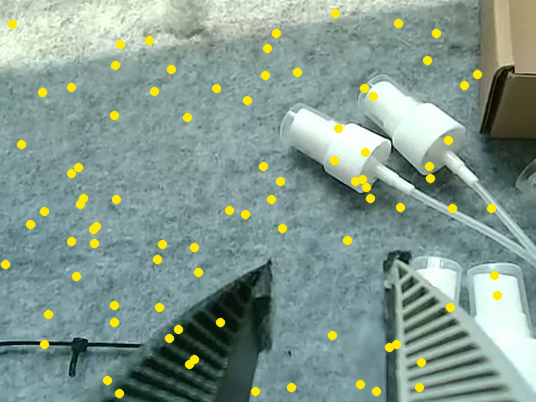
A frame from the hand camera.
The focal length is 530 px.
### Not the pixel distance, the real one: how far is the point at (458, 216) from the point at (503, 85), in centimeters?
4.9 centimeters

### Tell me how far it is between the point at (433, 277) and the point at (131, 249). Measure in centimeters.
12.3 centimeters

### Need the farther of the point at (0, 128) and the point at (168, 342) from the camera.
the point at (0, 128)

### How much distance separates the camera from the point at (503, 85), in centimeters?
17.9 centimeters

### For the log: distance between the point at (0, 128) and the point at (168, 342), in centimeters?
21.1 centimeters

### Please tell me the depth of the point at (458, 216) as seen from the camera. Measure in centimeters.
19.8 centimeters

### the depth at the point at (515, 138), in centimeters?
20.7 centimeters

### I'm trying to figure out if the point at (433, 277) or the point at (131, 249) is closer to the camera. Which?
the point at (433, 277)

